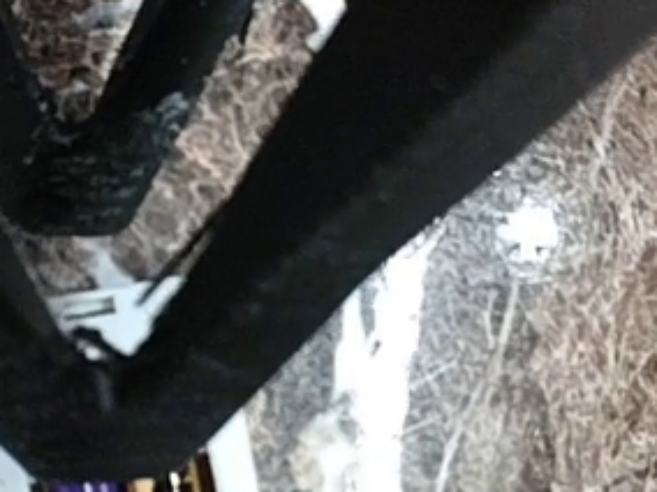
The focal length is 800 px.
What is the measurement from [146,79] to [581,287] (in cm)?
9.0

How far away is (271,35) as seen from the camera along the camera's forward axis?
13.2 cm

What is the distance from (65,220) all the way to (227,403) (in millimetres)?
46

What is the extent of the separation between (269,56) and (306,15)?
1.1cm

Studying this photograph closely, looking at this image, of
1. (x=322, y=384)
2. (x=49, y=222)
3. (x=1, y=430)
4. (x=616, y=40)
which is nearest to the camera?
(x=616, y=40)

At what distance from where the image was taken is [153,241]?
122 millimetres

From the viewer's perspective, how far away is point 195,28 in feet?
0.292

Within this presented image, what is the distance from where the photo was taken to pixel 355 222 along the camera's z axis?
0.049 meters

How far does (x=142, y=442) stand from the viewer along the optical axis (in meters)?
0.067

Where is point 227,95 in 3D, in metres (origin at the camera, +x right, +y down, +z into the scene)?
(-0.016, -0.025, 0.129)

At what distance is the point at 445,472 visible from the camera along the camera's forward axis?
0.131m

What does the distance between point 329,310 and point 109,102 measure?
0.049 m

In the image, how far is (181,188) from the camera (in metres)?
0.125

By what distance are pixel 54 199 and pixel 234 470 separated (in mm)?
42

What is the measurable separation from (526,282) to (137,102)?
0.078 meters

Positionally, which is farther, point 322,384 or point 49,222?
point 322,384

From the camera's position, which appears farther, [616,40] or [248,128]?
[248,128]

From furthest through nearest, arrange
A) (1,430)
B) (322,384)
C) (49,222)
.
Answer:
(322,384)
(49,222)
(1,430)

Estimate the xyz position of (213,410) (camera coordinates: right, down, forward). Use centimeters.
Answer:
(-0.9, 1.4, 6.6)

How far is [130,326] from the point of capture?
0.110 metres

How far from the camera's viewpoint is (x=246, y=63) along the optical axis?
5.12 inches

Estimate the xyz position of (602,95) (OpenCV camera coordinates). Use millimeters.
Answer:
(55, -29, 150)

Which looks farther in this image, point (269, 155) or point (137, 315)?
point (137, 315)
